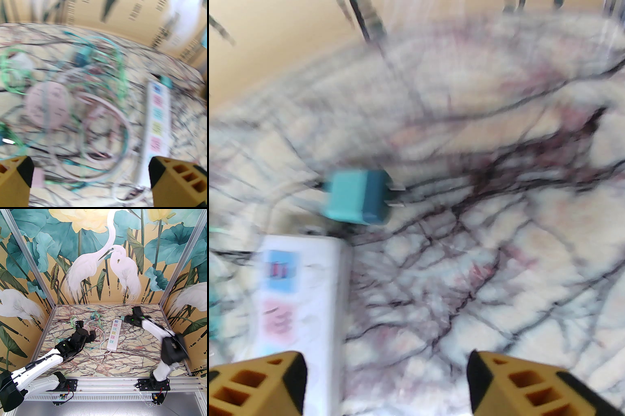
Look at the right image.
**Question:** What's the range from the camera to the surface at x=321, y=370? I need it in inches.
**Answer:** around 6.7 in

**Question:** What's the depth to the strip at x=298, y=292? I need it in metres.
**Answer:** around 0.189 m

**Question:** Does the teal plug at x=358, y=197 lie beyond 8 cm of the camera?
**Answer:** yes

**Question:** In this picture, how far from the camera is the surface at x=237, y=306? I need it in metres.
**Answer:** around 0.229 m

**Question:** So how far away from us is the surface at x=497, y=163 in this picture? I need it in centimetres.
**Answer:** around 21.7 cm

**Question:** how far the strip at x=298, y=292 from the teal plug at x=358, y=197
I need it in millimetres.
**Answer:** around 88 mm

